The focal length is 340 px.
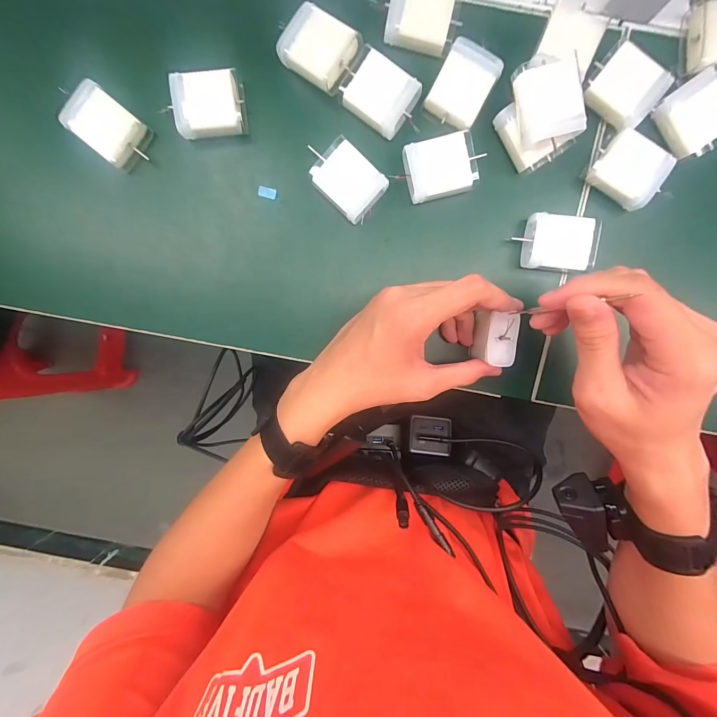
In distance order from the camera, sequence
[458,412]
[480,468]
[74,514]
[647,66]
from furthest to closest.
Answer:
[74,514]
[458,412]
[480,468]
[647,66]

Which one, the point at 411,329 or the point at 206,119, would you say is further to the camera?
the point at 206,119

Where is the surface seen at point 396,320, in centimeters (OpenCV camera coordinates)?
(2.5, -2.5, 21.7)

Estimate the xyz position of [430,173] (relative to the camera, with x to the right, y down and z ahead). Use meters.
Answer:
(0.056, -0.142, 0.257)

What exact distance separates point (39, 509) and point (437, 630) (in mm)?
1344

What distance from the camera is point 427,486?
0.361 metres

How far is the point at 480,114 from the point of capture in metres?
0.263

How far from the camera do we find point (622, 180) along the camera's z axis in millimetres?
255

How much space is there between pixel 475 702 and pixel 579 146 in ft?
1.279

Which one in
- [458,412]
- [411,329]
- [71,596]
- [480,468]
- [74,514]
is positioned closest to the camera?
[411,329]

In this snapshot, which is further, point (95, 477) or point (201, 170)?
point (95, 477)

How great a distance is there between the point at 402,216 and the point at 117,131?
230 millimetres

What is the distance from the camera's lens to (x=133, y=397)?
42.67 inches

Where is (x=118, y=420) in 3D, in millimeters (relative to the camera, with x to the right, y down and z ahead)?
(-786, 203, 1098)

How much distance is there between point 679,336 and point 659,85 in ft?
0.708

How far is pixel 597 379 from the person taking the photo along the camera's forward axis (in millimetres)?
191

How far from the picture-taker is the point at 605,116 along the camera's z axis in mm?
257

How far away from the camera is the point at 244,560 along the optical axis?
0.299 meters

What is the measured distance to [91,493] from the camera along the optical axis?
113.1 centimetres

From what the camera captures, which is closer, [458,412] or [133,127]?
[133,127]

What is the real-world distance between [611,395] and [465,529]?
0.839 feet

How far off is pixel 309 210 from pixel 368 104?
87 millimetres

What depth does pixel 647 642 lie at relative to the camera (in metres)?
0.275
